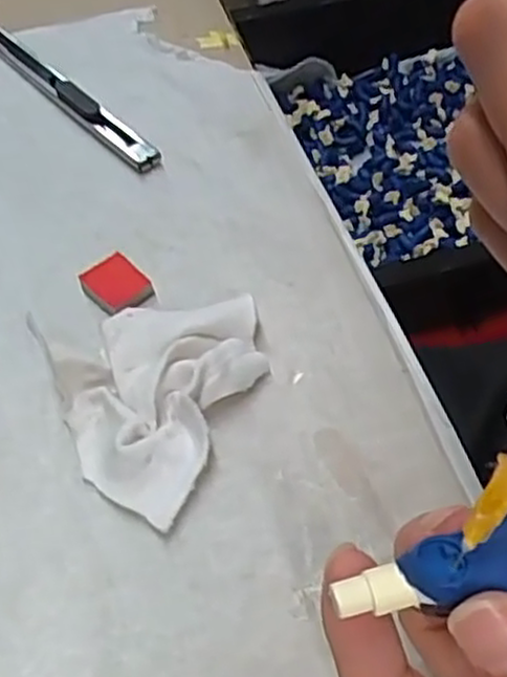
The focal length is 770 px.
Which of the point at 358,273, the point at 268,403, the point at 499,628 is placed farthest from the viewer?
the point at 358,273

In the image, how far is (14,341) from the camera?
0.916 feet

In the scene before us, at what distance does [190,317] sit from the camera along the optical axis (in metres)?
0.26

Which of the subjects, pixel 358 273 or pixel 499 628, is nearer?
pixel 499 628

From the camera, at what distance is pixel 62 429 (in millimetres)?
254

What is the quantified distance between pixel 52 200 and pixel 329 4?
1.388 feet

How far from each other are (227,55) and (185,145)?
0.06 m

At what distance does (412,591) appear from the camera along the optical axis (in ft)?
0.47

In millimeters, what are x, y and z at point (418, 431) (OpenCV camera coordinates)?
(52, 29, 241)

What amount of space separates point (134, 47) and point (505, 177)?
10.39 inches

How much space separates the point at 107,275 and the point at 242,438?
8.2 centimetres

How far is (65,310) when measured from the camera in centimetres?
28.6

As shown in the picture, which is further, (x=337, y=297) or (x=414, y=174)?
(x=414, y=174)

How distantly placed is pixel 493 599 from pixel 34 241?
232mm

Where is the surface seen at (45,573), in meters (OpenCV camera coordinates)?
(-0.061, 0.069, 0.226)

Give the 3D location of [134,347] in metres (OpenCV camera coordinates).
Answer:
(-0.039, 0.003, 0.259)

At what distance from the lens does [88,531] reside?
0.23 m

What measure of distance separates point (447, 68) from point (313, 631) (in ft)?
1.97

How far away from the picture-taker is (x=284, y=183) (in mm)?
314

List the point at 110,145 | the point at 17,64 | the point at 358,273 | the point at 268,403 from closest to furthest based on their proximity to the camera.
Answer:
the point at 268,403 < the point at 358,273 < the point at 110,145 < the point at 17,64

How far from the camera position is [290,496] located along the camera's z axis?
0.23 meters

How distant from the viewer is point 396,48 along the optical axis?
0.69 m
